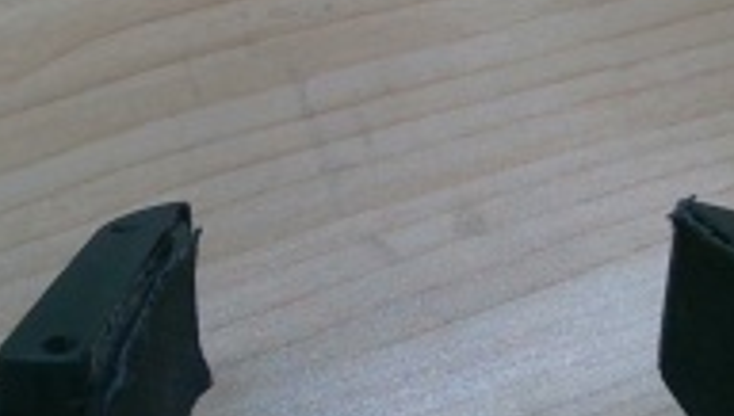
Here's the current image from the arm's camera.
Pixel column 357, row 139 has a depth from the camera of 153mm.
In camera coordinates, pixel column 525, row 40 has a depth of 168mm.
The range from the camera to pixel column 464, row 219 is 147mm.
The camera is separated from pixel column 605, row 146 by 157mm.
Looking through the camera, pixel column 124, row 112 is about 152mm away.
The straight-line distance between pixel column 525, row 40 and pixel column 598, row 166 is 31mm.
